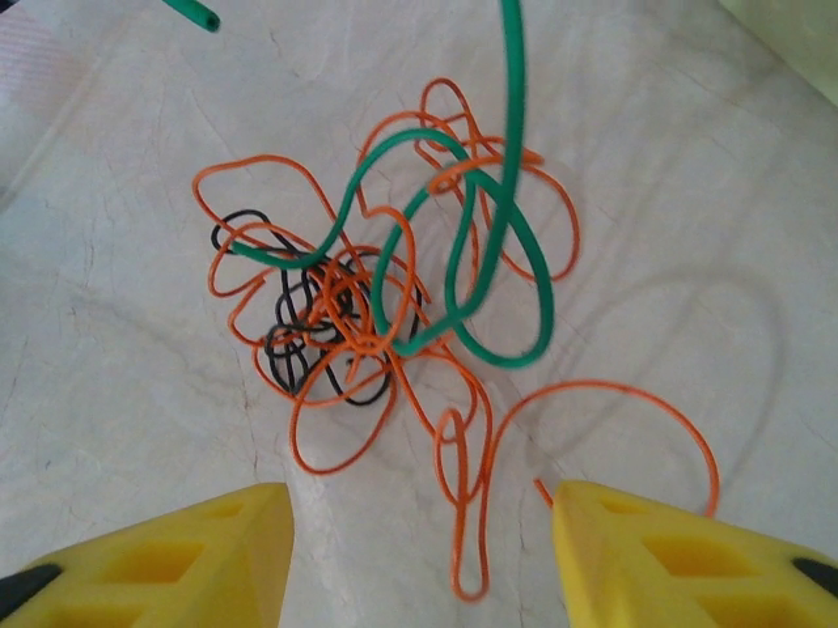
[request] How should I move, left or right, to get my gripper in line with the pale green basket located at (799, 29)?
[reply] right
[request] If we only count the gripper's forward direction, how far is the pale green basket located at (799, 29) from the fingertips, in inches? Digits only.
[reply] 4.2
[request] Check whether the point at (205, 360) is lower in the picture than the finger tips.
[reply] no
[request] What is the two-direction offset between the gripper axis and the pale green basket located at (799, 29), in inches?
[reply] 4.4 right and 3.2 up
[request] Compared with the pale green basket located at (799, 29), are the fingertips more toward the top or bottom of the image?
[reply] bottom
